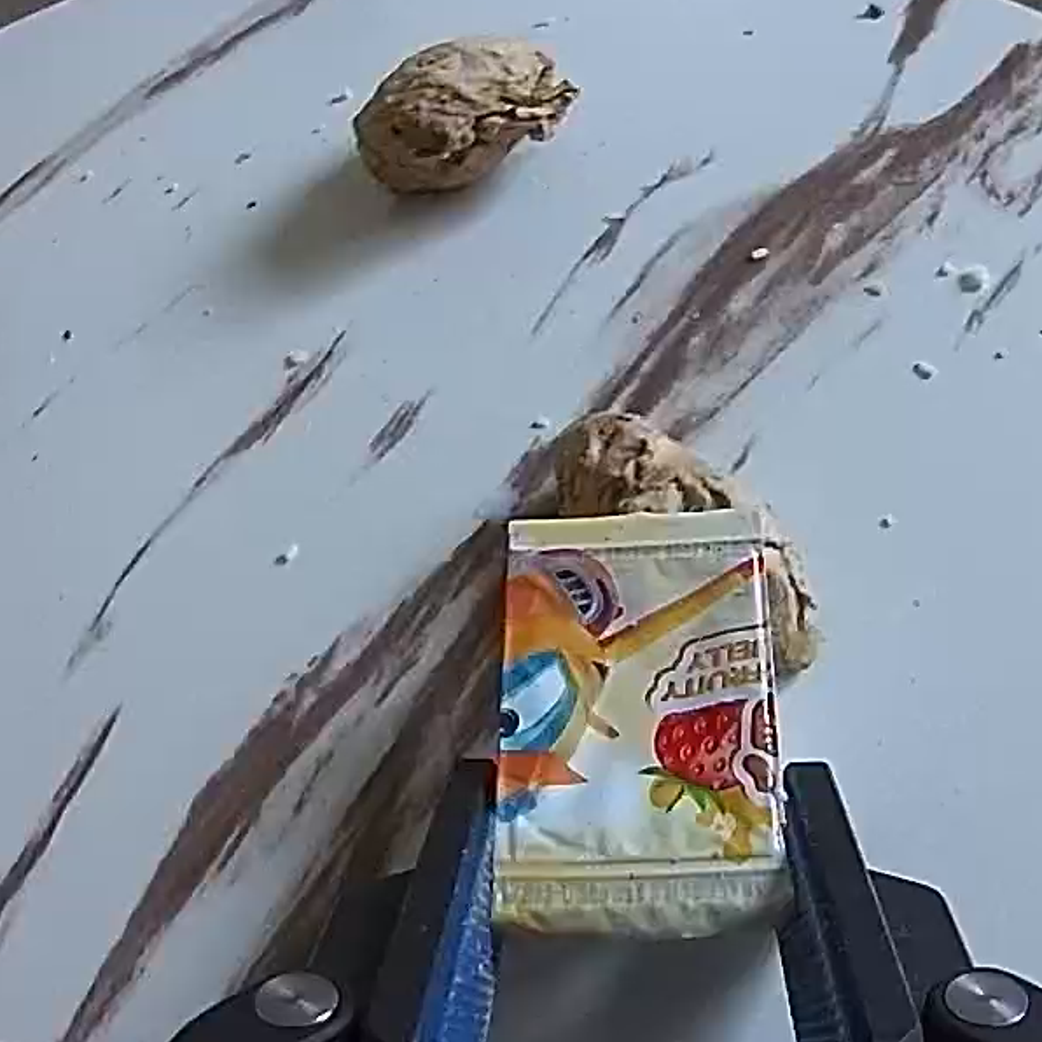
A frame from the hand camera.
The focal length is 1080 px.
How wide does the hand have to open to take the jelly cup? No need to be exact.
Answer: ~3 cm
